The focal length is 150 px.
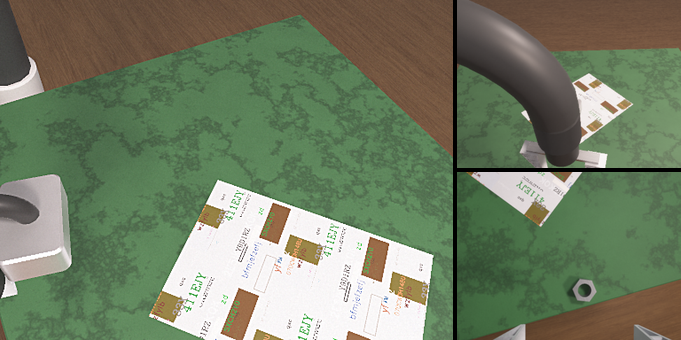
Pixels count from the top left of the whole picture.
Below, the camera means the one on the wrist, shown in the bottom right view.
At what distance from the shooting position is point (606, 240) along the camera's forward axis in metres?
0.26

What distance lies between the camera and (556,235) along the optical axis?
0.25 meters

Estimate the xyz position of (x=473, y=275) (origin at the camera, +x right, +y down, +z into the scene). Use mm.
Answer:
(-150, 31, 239)

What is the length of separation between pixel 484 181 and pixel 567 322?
105.2 centimetres

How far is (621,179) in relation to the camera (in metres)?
0.26

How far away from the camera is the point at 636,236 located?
0.26m

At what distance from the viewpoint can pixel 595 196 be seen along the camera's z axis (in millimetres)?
259

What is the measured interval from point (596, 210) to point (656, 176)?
0.402ft

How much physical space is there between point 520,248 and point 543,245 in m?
0.04

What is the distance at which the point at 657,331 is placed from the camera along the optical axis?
1.14 m

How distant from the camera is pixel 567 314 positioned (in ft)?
3.62

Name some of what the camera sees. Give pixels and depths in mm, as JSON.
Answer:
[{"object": "nut", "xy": [589, 292], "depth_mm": 238}]

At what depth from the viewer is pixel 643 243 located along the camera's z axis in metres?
0.26

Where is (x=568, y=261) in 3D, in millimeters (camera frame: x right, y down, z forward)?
(-1, 8, 250)

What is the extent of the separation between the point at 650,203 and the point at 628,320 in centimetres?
107.6
